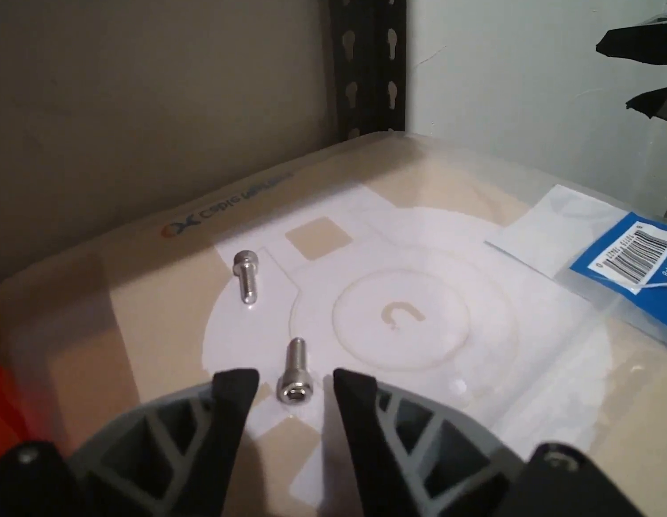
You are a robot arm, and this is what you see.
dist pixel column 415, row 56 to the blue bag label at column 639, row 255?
271 mm
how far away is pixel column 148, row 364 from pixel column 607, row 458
140 mm
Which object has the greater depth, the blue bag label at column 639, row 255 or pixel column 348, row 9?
pixel column 348, row 9
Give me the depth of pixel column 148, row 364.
140 mm
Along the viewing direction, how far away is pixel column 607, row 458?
106 mm
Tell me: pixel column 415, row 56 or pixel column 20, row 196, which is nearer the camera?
pixel column 20, row 196
